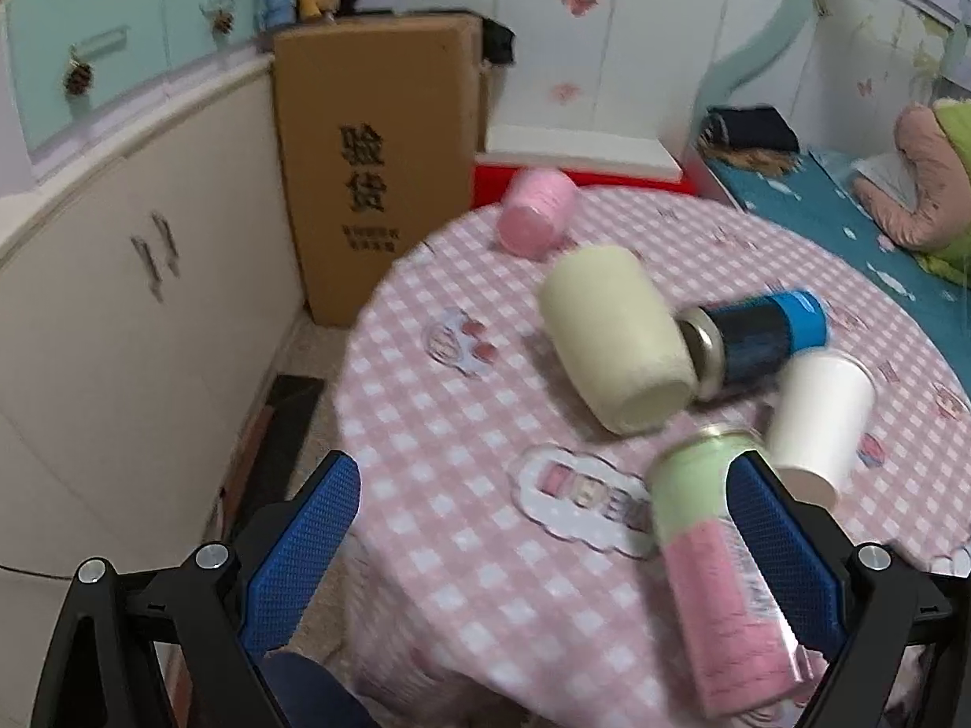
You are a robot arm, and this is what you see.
For someone opposite the camera, to bring the cream cup at pixel 614,341 closer to the white paper cup at pixel 818,419, should I say move it to your left or right? Left
Would the cream cup at pixel 614,341 need a longer hook than the green-and-pink can at pixel 716,562 to pull it in to the camera? Yes
If the image is cropped to the columns between its right edge and the pink cup at pixel 533,213's center, is the dark blue can at pixel 759,341's center inside the crop? Yes
